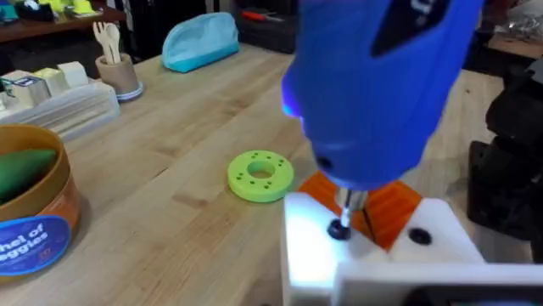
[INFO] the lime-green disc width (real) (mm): 87
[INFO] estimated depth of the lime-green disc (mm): 431
